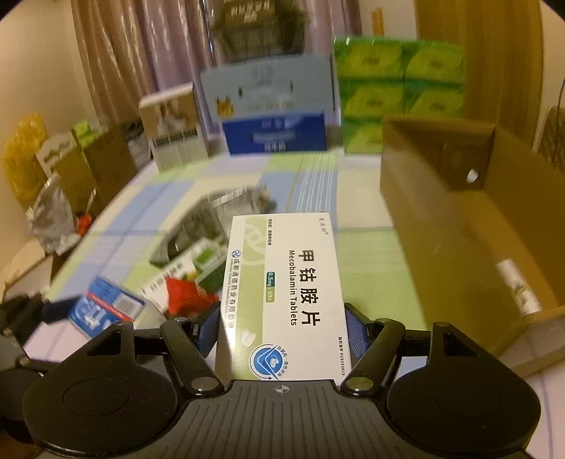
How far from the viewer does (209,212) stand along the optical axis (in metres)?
0.34

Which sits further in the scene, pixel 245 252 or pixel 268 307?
pixel 245 252

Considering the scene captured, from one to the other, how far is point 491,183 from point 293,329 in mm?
441

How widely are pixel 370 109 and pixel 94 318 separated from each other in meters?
0.53

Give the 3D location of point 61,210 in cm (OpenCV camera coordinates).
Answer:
(-98.1, -15.1, 87.4)

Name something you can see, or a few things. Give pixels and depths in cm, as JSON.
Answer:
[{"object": "open carton", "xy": [469, 226], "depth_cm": 13.6}, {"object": "pill box", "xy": [286, 296], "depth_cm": 13.4}]

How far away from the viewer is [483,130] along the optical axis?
29.7 cm

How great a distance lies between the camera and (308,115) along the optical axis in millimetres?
495

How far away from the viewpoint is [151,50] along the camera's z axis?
113.9 cm

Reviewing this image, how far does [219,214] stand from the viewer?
0.34 metres

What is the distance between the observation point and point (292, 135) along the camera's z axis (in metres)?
0.53

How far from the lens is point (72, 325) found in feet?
0.54

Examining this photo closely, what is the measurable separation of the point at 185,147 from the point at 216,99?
13.8cm

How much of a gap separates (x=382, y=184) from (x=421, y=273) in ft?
0.60

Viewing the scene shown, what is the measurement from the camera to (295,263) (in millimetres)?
147

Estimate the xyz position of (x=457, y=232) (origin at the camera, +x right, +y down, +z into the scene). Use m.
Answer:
(0.122, -0.008, 0.154)

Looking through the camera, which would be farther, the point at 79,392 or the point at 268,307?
the point at 268,307

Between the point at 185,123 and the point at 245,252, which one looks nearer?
the point at 245,252
